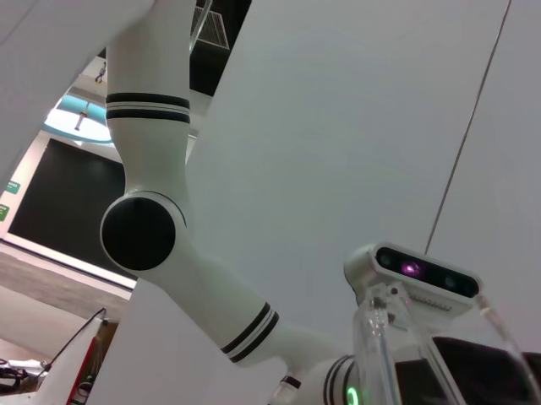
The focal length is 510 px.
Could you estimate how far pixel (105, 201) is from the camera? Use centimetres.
599.3 cm
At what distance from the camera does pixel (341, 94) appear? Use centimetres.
80.0 cm
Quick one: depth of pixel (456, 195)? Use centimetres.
73.5 cm
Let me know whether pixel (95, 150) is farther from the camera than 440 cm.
Yes
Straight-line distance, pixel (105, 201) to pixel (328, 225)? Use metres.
5.637 m
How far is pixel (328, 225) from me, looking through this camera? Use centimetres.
74.9 cm
